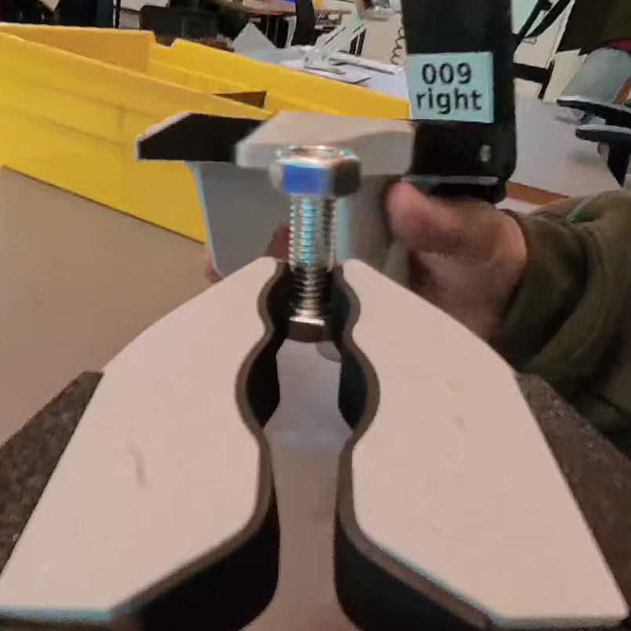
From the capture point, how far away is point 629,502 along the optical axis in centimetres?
7.5

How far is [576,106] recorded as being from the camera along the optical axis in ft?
4.720

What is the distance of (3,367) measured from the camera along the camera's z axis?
0.280 metres

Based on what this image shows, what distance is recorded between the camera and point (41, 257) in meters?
0.381

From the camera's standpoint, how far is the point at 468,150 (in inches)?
8.26

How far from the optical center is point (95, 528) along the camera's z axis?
0.232 ft

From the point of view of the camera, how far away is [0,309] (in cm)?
32.0

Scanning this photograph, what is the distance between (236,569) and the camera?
6.9cm
